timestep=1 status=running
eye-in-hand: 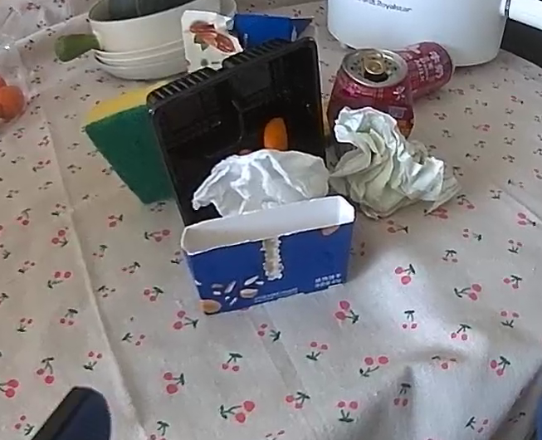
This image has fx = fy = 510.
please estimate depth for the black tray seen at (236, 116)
31.8 centimeters
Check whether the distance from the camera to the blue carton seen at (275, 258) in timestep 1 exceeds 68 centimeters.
Nope
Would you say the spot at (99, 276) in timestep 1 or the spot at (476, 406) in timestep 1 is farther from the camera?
The spot at (99, 276) in timestep 1
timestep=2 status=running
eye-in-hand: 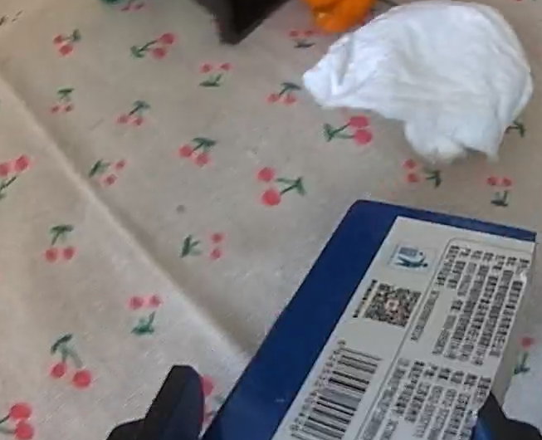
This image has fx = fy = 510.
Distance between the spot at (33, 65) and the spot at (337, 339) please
16.7 centimeters
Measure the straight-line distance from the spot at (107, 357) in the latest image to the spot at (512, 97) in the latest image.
16.1 centimeters
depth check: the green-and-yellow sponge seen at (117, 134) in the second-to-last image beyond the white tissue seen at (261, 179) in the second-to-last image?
Yep
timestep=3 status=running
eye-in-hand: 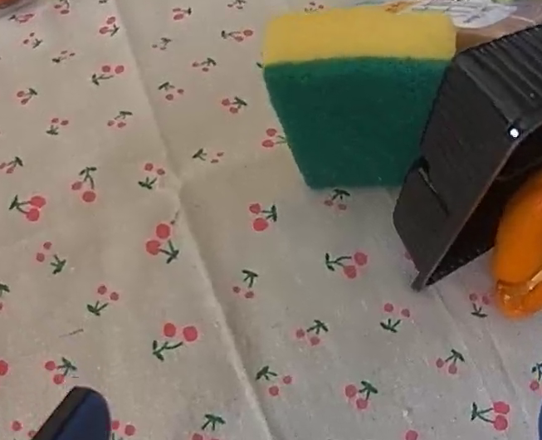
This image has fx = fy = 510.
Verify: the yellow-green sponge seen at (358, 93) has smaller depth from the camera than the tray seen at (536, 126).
Nope
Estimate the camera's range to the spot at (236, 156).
23.2 centimeters
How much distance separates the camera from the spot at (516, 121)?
10.9 centimeters
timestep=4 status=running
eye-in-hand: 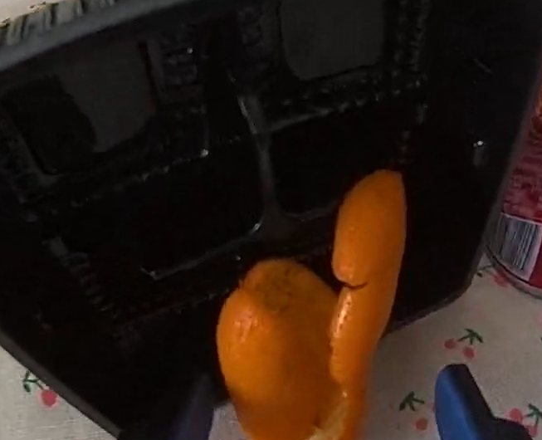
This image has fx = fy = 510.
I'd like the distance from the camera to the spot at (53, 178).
7.1 centimeters
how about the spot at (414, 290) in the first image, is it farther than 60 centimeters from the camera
Nope
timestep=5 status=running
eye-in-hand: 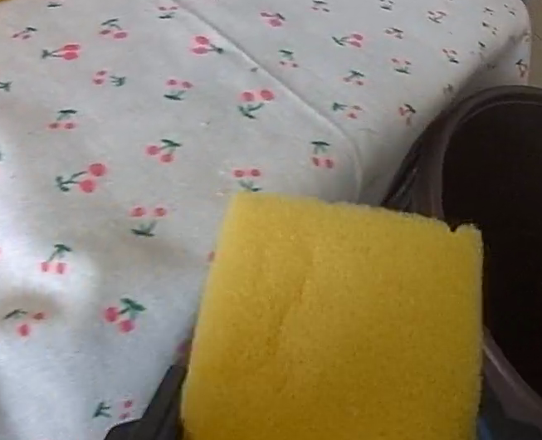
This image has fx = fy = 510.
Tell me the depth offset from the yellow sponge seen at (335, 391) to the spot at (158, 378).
6.7 centimeters
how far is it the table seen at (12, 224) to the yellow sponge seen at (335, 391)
12.6 centimeters
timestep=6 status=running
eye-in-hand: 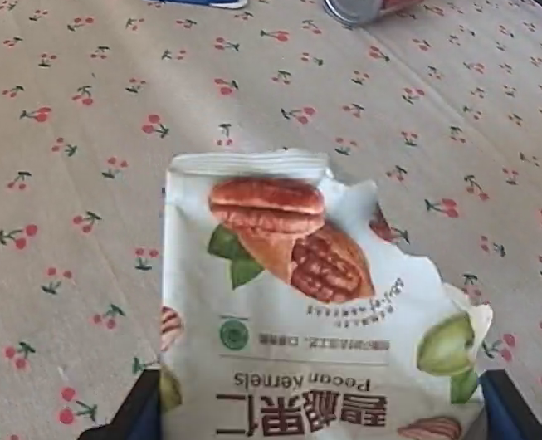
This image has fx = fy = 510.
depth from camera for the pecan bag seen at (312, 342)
10.8 centimeters
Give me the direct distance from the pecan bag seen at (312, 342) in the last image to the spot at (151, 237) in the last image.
12.6 centimeters
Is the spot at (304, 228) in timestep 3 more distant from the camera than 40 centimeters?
Nope
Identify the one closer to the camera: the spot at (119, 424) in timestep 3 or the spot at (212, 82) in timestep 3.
The spot at (119, 424) in timestep 3
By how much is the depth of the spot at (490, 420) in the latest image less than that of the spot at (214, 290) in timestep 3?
10.6 centimeters
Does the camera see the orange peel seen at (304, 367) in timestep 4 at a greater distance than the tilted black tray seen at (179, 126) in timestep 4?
Yep
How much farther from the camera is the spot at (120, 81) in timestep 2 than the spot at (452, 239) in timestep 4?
6.2 centimeters
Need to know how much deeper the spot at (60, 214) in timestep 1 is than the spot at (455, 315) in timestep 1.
10.5 centimeters
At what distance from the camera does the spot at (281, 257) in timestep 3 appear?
20.8 centimeters
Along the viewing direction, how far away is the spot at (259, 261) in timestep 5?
11.1 centimeters
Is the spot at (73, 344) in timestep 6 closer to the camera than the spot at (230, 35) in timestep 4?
Nope
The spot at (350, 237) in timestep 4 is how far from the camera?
9.9 centimeters
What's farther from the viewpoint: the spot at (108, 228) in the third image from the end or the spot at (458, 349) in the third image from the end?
The spot at (458, 349) in the third image from the end
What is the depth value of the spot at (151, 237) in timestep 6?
21.6 centimeters
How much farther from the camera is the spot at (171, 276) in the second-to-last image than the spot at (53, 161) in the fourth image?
9.1 centimeters
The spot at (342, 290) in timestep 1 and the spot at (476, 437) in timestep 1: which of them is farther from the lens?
The spot at (342, 290) in timestep 1
